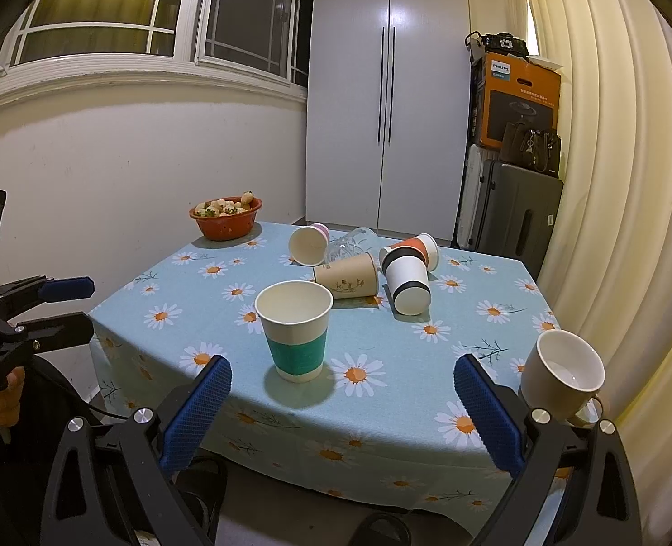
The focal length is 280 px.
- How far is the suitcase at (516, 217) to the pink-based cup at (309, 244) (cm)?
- ~102.9 centimeters
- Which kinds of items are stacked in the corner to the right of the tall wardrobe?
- Suitcases, a cardboard box and bags
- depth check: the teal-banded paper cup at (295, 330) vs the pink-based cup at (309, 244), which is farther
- the pink-based cup
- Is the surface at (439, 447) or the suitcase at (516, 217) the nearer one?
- the surface at (439, 447)
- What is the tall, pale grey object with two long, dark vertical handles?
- A wardrobe or cabinet
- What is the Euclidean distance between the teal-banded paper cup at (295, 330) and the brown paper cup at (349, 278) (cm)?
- ~17.1 centimeters
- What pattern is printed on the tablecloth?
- The tablecloth is printed with white daisies that have orange centers.
